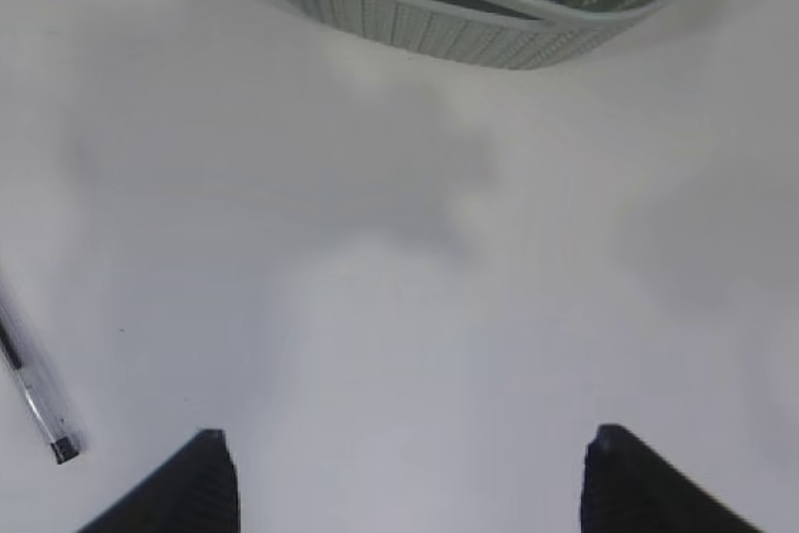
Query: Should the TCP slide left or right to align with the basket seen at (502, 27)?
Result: right
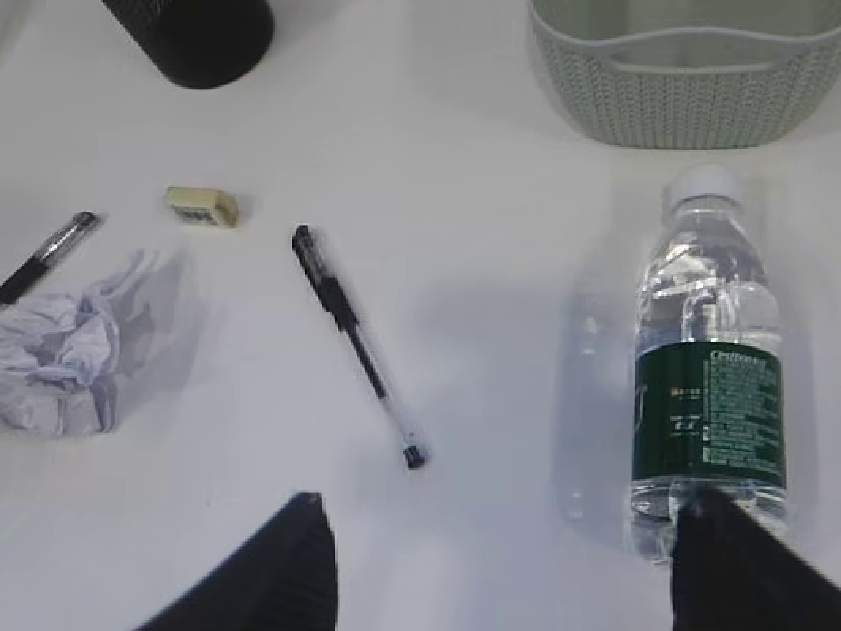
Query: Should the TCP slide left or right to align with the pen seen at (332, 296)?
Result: left
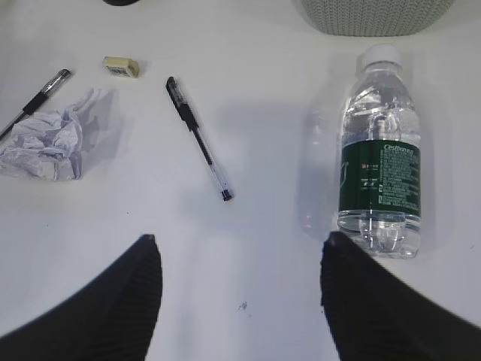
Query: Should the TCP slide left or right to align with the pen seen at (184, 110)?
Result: left
